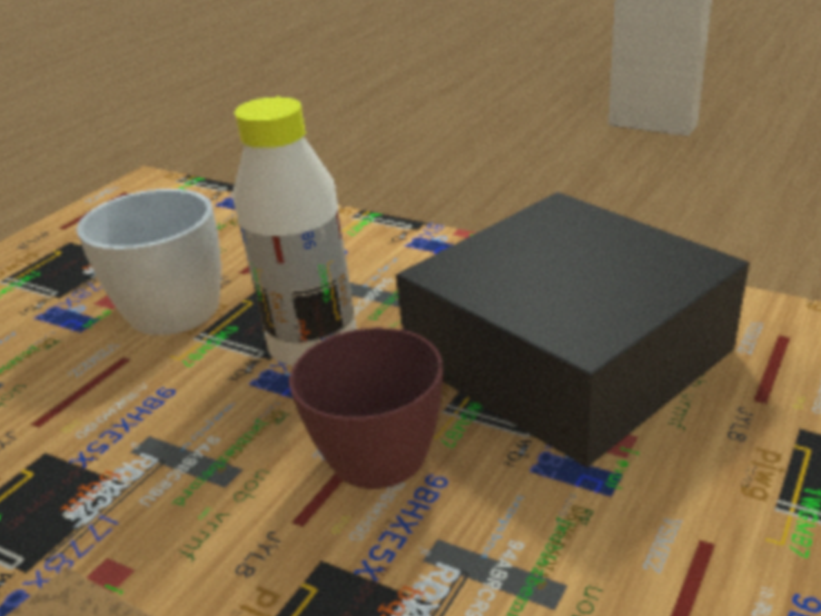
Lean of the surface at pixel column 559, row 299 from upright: 90°
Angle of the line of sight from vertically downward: 58°
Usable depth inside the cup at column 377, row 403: 41 millimetres
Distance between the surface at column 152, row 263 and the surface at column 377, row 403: 146 millimetres
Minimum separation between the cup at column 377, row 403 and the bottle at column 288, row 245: 50 millimetres
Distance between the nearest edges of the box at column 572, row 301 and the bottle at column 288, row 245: 33 millimetres
